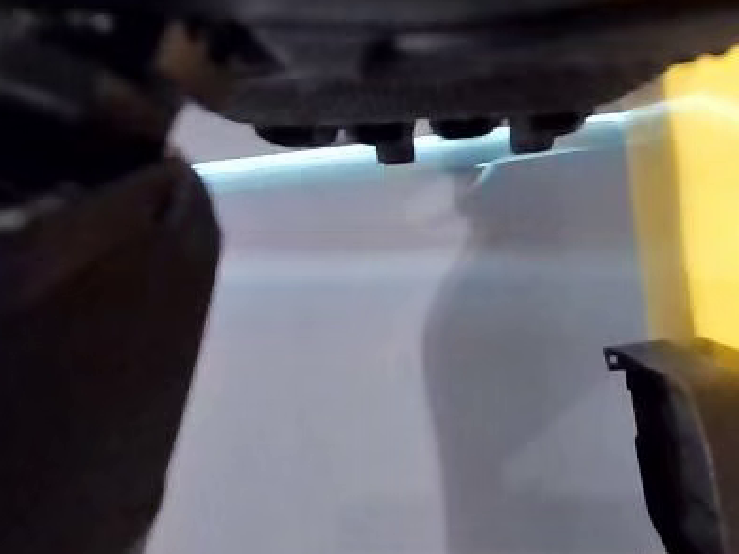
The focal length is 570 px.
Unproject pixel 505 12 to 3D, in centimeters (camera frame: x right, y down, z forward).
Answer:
(1.3, -2.4, 5.2)

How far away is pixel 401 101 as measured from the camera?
2.96 inches

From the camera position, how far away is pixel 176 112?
0.073 m

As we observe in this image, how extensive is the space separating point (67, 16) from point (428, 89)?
0.133 feet

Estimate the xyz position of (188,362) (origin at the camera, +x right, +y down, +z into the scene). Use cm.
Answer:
(-2.5, 1.2, 7.9)

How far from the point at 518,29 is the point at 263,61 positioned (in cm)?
2.9

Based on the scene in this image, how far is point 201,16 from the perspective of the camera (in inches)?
2.10

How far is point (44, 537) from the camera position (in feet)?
0.206

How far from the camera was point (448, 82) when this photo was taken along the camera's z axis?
0.068 metres

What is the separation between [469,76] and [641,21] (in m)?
0.018

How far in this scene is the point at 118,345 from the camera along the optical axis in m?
0.065

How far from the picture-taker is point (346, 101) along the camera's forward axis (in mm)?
76

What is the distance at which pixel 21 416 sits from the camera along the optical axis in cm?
5.5

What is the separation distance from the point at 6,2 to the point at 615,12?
0.058 metres

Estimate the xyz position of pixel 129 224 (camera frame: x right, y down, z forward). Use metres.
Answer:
(-0.026, -0.006, 0.062)

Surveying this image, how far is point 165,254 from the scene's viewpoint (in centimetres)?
6.9

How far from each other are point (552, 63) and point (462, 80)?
0.011 meters

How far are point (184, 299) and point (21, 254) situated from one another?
2.7 cm
